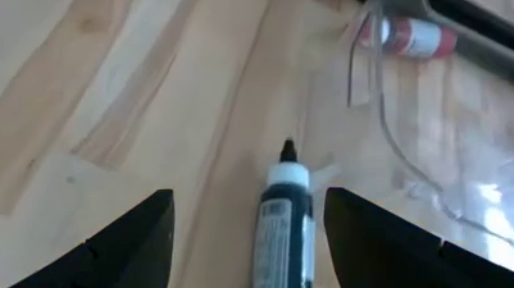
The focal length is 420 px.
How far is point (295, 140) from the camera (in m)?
0.319
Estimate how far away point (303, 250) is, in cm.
24.0
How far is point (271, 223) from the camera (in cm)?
25.1
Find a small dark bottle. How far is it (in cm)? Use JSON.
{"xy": [278, 245], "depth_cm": 24.1}
